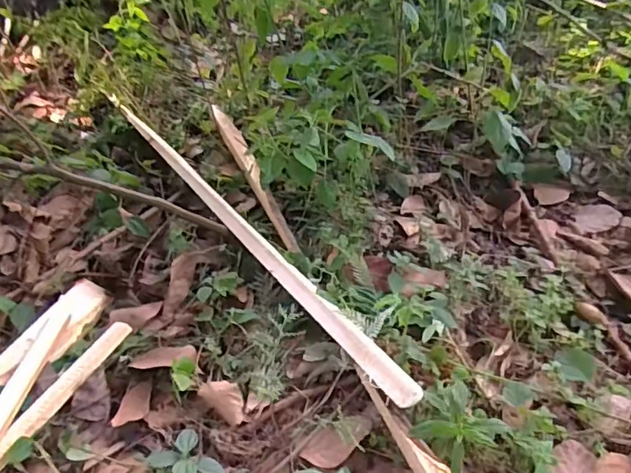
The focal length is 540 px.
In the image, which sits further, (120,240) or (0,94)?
(0,94)

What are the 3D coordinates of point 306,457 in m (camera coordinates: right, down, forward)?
(-0.011, 0.281, 0.689)

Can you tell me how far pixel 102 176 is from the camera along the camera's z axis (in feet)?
3.53

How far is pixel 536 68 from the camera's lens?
128.7 cm

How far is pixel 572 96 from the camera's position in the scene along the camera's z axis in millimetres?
1268

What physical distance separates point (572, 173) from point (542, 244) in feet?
0.78

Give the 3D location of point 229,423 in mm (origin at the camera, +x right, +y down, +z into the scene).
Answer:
(-112, 244, 707)

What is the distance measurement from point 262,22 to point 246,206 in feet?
1.24

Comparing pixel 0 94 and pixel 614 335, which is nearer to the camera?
pixel 614 335

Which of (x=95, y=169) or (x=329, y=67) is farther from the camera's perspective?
(x=329, y=67)

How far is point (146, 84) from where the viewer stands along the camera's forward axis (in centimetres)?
145.9

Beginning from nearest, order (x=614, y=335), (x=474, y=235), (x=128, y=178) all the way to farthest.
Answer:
(x=614, y=335) < (x=474, y=235) < (x=128, y=178)

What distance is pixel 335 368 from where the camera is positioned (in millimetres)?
709

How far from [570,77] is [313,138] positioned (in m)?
0.88

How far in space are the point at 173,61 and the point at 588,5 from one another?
133.8cm

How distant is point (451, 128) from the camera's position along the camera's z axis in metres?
1.33

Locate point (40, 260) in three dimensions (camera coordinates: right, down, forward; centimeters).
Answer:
(-48.7, 4.3, 95.9)

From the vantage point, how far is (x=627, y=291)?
2.820 ft

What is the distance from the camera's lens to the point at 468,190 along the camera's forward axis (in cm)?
114.9

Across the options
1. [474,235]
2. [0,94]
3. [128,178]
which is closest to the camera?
[474,235]

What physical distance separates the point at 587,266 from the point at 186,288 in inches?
28.09

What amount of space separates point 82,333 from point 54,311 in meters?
0.06

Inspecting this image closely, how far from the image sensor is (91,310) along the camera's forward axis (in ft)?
2.91
